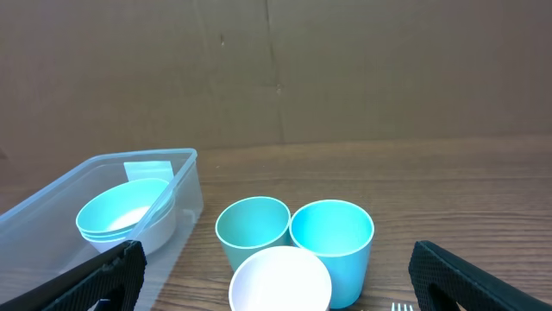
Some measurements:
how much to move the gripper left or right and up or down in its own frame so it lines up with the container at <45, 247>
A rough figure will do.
Left by 29 centimeters, down by 18 centimeters.

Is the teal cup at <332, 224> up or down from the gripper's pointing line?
To aim directly at the teal cup at <332, 224>, the end effector must shift, in its own frame, down.

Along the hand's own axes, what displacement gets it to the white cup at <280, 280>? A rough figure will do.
Right by 1 centimeter, down by 11 centimeters, forward by 9 centimeters.

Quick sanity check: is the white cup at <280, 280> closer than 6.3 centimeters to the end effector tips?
No.

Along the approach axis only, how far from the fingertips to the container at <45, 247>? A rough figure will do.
Roughly 20 centimeters.

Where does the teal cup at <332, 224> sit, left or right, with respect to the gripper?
Right.

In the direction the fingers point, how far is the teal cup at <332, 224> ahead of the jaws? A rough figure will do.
Roughly 17 centimeters.

